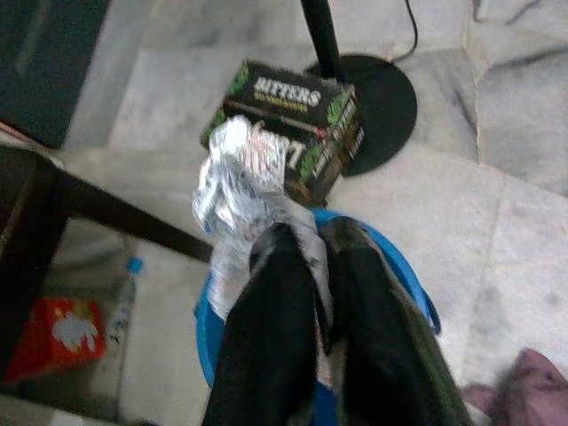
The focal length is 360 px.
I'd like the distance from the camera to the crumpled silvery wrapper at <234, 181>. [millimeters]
I'd estimate 113 mm.
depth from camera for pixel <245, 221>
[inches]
4.4 in from the camera.
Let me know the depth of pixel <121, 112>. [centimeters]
Looks like 85.5 cm.
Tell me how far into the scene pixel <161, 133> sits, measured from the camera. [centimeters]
The depth is 81.6 cm.
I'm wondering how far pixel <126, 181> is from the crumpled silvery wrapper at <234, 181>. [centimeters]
77.3 cm
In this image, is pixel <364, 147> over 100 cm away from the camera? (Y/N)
N.
